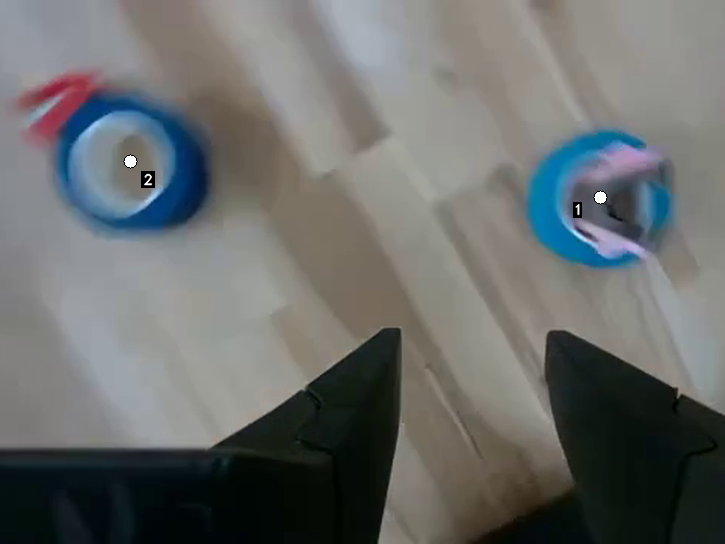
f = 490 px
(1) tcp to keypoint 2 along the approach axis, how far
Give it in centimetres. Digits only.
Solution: 14.8
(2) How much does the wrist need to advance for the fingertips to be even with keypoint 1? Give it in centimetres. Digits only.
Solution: 12.9
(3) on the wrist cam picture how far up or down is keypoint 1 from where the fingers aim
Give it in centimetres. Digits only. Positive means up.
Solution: 1.3
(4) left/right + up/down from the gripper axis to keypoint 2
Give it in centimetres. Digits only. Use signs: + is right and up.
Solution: [-16.0, 2.8]
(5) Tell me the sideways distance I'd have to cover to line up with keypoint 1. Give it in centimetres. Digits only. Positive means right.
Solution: 6.7
